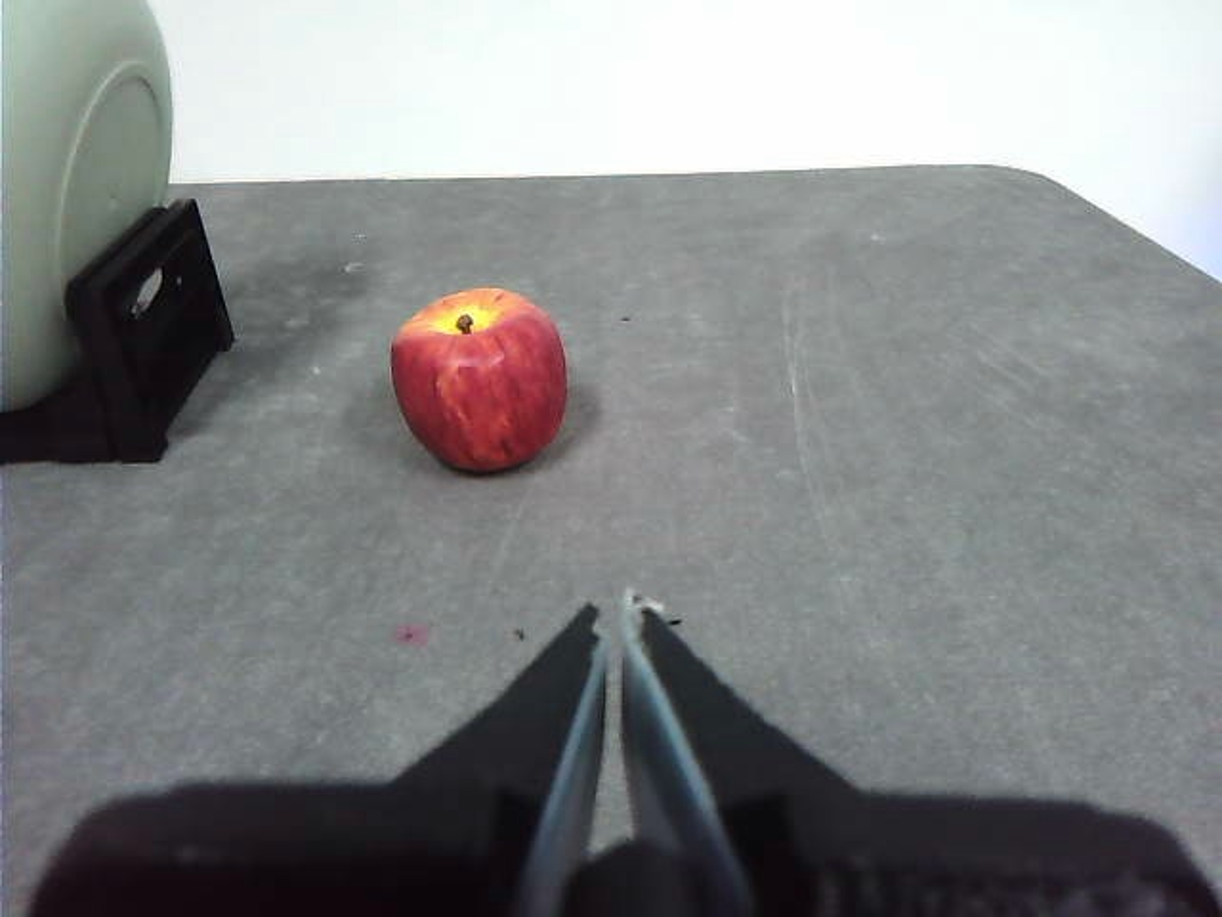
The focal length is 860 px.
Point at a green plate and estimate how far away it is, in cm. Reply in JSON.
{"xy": [77, 191], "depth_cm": 32.6}
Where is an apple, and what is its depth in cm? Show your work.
Location: (480, 381)
Endpoints: (463, 290), (499, 470)
Size in the image = sqrt((499 - 463)^2 + (470 - 290)^2) = 184 px
Real size ≈ 7.7 cm
Distance = focal length * real size / size in the image = 860 * 7.7 / 184 = 36.0 cm
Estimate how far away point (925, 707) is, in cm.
26.7
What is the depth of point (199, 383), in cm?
43.3
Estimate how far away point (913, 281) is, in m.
0.54
